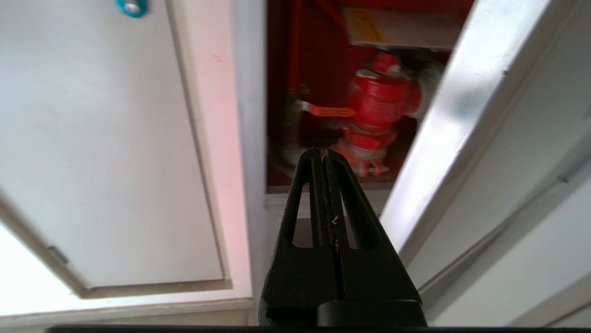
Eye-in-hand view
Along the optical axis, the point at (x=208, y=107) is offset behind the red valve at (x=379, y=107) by 5.7 in.
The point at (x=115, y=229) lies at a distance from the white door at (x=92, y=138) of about 14.1 in.
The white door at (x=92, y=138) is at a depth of 27.2 in.
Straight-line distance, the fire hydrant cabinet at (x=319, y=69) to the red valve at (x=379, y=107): 5.0 in.
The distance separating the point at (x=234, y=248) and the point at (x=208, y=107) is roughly 21.5 in.
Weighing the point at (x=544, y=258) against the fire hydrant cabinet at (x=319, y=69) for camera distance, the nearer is the fire hydrant cabinet at (x=319, y=69).
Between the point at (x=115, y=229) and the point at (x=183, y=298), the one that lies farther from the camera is the point at (x=183, y=298).
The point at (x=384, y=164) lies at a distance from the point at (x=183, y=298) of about 40.5 in.
